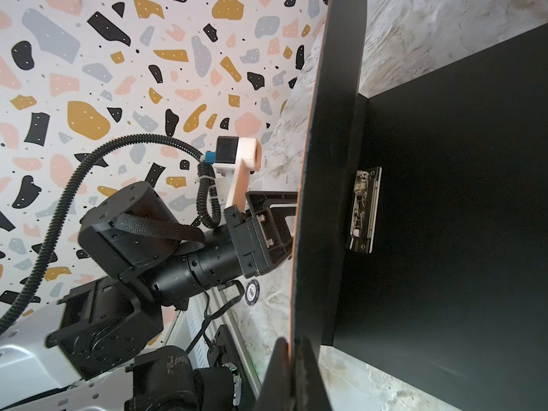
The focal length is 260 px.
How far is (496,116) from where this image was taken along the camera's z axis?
0.198 meters

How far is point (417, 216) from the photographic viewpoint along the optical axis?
0.767ft

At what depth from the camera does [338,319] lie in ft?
0.930

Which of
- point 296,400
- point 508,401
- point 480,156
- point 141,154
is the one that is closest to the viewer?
point 296,400

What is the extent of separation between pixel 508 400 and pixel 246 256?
0.209 meters

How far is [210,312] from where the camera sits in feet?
1.808

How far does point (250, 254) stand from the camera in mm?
224

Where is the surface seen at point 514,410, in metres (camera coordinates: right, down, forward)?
(0.160, 0.128, 0.161)

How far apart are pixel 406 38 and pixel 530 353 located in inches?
13.60

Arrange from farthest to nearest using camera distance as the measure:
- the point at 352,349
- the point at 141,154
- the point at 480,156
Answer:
the point at 141,154
the point at 352,349
the point at 480,156

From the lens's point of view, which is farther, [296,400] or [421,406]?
[421,406]

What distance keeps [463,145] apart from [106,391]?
17.36 inches

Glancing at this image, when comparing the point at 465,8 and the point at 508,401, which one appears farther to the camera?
the point at 465,8

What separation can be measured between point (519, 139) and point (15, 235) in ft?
2.402

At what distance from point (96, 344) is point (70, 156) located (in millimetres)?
377

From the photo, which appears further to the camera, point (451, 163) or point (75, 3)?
point (75, 3)

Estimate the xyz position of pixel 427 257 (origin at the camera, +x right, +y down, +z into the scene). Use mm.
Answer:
(136, 43, 219)

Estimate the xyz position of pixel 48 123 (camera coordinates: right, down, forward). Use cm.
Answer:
(-37.8, -13.0, 46.2)

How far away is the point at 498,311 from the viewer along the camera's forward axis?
0.175 meters

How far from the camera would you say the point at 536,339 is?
15.7 cm

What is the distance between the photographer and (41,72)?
0.436 meters

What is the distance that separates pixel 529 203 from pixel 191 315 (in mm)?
618

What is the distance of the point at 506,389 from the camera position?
166 millimetres
